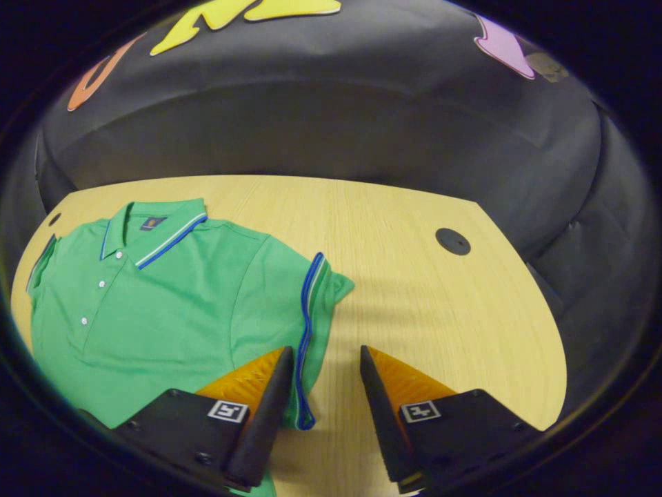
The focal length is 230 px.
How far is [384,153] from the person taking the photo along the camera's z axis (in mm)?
315

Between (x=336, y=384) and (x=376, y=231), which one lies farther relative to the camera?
(x=376, y=231)

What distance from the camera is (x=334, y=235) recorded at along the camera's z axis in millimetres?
242

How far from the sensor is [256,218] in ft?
0.82

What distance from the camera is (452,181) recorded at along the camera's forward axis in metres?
0.34

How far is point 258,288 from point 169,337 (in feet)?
0.30

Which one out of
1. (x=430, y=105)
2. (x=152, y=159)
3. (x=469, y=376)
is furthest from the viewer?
(x=152, y=159)

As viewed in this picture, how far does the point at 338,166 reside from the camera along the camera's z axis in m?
0.34

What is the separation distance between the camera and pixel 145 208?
23.7cm

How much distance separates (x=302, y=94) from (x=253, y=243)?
0.24 meters

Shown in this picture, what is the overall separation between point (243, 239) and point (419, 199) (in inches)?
10.85

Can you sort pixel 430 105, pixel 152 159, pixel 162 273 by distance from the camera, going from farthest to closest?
pixel 152 159 → pixel 430 105 → pixel 162 273

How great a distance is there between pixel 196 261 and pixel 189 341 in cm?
9.4

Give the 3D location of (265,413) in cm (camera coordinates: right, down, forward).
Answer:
(-2.6, 7.5, 6.2)

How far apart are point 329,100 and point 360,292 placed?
286 mm

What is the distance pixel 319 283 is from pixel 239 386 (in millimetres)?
120

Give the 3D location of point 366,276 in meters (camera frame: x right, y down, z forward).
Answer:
(0.033, 0.029, 0.200)

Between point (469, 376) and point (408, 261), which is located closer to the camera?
point (469, 376)

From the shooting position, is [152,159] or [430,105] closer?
[430,105]

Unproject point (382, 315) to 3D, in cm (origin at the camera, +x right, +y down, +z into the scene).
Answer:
(4.2, 6.2, 16.8)

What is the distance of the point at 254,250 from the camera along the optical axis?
0.21 meters

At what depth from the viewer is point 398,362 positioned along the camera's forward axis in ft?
0.37

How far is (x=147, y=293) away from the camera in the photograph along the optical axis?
0.15 m
